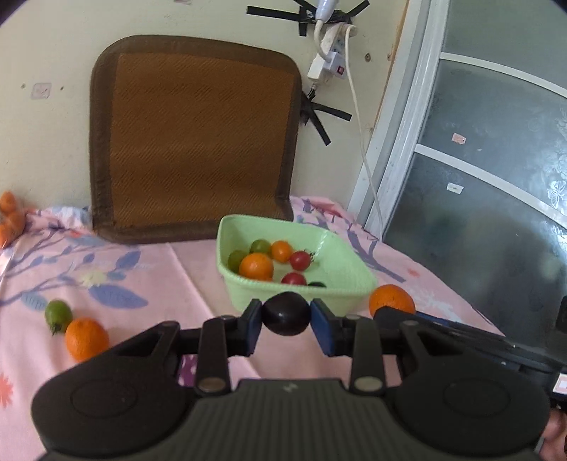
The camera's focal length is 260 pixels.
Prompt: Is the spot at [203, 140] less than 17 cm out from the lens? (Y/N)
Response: N

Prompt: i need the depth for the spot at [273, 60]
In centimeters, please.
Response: 39.0 cm

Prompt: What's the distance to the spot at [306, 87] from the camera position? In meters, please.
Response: 0.471 m

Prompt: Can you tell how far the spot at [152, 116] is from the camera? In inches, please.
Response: 13.1 in

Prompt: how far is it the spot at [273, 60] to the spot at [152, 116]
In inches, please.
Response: 9.1 in

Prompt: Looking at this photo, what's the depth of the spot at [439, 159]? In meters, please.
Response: 0.529 m

